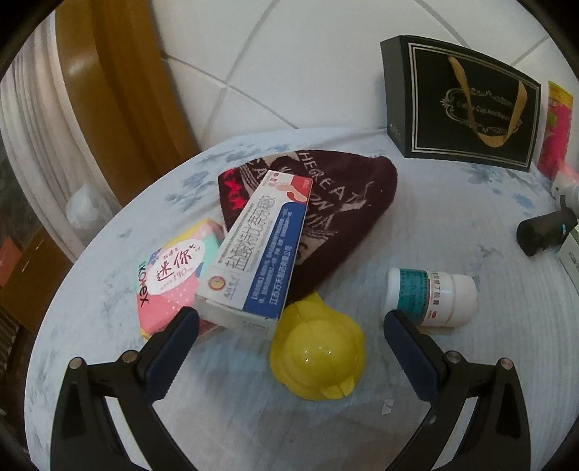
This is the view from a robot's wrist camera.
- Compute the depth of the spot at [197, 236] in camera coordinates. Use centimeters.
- 15.6 centimeters
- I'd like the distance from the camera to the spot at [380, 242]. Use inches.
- 6.9 inches
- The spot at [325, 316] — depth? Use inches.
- 4.0 inches
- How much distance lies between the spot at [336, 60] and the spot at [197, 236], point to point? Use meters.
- 0.416 meters
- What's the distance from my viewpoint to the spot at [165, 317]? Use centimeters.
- 11.8 centimeters
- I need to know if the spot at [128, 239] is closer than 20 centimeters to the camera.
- no
